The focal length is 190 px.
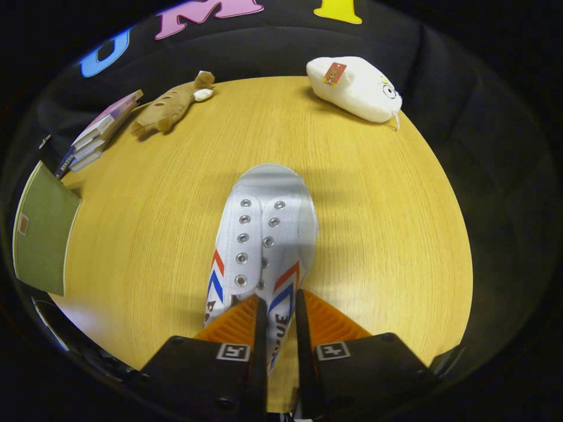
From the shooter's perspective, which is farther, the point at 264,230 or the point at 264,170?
the point at 264,170

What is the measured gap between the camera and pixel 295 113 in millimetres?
300

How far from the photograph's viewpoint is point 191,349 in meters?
0.057

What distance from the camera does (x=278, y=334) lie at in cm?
11.0

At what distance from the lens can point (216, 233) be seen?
19.5 centimetres

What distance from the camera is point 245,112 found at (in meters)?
0.317

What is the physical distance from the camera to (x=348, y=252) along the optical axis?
0.174 m

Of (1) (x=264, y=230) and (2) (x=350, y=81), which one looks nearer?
(1) (x=264, y=230)

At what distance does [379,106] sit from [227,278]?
1.082 feet

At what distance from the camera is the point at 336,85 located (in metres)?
0.224

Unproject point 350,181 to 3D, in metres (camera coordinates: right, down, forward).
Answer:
(0.082, -0.041, 0.217)

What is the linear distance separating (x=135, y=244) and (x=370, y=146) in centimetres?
36.0

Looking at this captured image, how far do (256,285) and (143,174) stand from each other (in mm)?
280

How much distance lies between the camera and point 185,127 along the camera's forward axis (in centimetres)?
31.7

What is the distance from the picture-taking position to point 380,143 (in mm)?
250

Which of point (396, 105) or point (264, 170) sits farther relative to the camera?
point (396, 105)

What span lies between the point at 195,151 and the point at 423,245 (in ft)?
1.125

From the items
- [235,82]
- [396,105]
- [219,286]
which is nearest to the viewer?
[219,286]

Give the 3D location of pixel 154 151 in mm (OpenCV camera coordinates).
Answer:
(-237, -131, 289)

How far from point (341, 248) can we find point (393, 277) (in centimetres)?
6.5

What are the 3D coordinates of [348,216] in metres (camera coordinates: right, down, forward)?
(0.070, 0.006, 0.193)

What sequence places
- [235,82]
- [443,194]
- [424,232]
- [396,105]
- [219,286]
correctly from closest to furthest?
[219,286], [424,232], [443,194], [396,105], [235,82]

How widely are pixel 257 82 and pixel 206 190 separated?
42.0 centimetres
